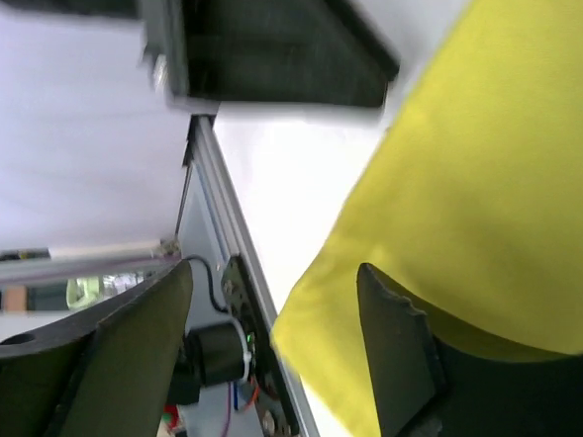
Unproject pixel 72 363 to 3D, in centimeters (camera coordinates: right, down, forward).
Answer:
(-3.8, 2.5, 6.7)

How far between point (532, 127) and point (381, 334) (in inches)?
3.52

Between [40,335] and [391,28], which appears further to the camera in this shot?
[391,28]

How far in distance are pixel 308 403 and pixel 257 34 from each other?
0.28m

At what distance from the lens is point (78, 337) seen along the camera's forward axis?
2.94 inches

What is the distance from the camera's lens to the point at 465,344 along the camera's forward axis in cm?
7.3

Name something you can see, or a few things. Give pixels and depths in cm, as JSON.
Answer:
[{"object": "yellow cloth", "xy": [508, 154], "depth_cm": 14.1}]

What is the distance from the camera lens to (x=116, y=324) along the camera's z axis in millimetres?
85

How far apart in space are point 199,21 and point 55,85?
376mm

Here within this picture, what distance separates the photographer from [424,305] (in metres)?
0.10

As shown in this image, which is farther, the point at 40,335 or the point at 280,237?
the point at 280,237

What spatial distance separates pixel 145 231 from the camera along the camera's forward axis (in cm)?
69.1

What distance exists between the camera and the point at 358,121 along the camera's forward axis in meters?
0.24

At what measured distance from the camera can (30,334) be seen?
0.260 ft

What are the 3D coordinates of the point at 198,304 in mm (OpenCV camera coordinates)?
(-142, 131, 586)

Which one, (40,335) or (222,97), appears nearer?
(40,335)

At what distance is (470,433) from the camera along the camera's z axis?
0.198 ft

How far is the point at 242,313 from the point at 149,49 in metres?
0.30
